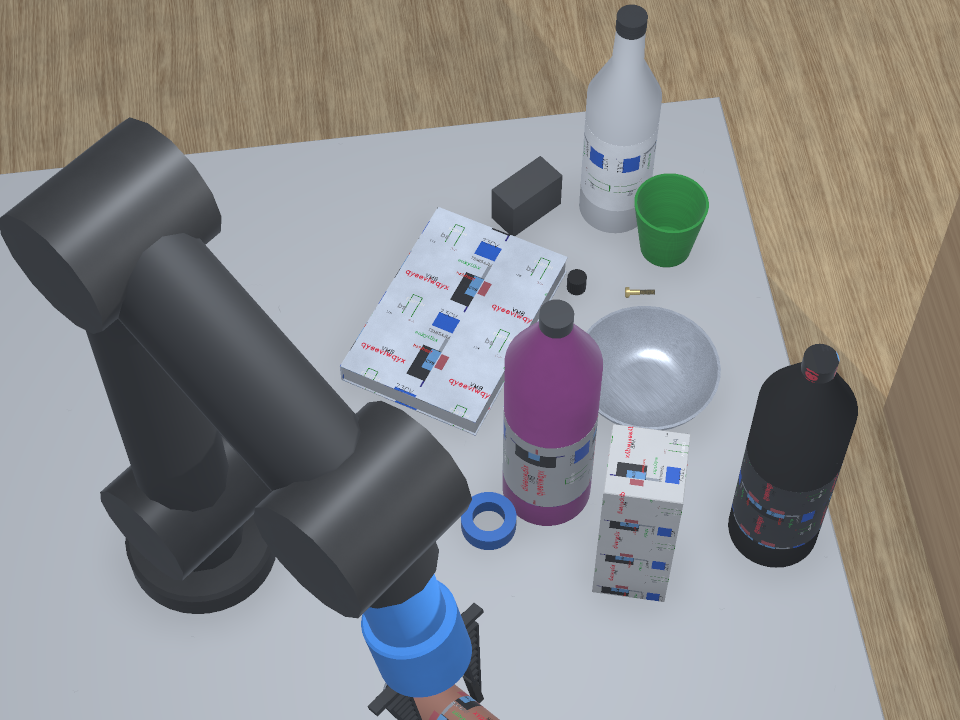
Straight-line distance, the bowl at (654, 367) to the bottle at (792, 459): 0.32 metres.
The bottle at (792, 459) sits 1.63 metres from the camera.
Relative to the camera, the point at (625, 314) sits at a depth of 1.92 metres.
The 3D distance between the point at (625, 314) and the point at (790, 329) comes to 1.04 metres.
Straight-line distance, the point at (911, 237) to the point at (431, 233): 1.26 metres.
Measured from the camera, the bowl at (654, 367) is 1.92 metres away.
